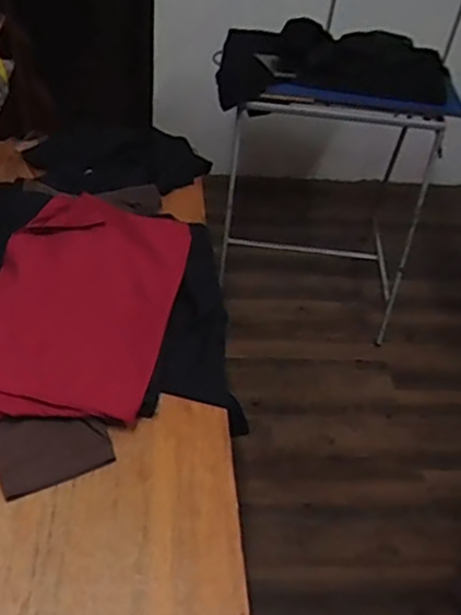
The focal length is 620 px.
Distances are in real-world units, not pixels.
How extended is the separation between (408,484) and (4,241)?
141.3 centimetres

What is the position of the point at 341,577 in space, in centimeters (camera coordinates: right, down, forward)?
(30.1, 72.9, 163.5)

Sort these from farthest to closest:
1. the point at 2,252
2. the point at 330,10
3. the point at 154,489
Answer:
the point at 330,10
the point at 2,252
the point at 154,489

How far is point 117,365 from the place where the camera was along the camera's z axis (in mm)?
1022

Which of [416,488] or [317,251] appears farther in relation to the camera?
[317,251]

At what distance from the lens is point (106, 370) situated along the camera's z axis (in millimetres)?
1000

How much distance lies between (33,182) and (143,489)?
72.6cm

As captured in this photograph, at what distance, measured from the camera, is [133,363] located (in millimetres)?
1042

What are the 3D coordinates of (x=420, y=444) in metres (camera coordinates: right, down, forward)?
(0.607, 0.439, 1.996)

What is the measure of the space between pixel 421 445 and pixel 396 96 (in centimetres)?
107.1

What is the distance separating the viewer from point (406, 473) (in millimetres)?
1946

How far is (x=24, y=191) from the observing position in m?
1.293

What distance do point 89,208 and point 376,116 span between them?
1019mm

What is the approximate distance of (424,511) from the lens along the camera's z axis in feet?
6.214

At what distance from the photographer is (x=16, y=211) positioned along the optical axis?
123.9cm

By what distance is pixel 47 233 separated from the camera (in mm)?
1198

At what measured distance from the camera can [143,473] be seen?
35.92 inches

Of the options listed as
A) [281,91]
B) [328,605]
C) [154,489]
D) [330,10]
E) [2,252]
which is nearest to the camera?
[154,489]

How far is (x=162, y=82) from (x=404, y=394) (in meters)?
1.591

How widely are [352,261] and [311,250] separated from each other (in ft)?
0.525

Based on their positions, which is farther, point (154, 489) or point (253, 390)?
point (253, 390)

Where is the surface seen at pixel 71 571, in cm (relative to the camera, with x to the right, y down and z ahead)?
(-21.4, 35.6, 79.6)
